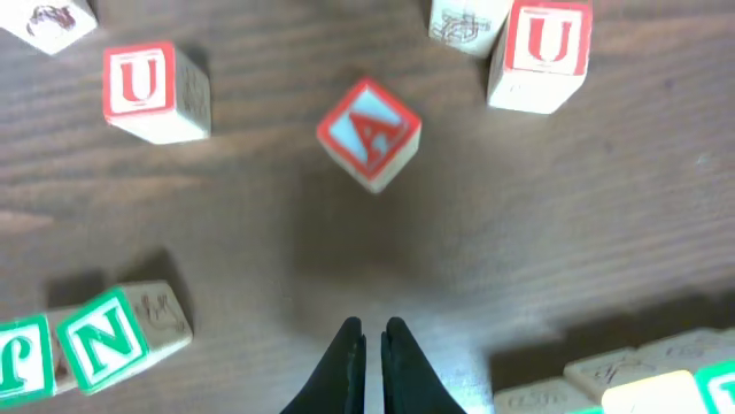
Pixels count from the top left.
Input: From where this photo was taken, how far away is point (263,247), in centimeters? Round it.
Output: I'd estimate 17 centimeters.
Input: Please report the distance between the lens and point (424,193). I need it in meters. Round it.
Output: It's about 0.16 meters away.
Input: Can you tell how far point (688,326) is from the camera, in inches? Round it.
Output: About 6 inches.
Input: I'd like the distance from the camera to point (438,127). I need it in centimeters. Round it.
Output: Point (438,127) sits about 17 centimeters away.
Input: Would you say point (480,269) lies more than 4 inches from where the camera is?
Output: Yes
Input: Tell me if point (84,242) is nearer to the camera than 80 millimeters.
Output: No
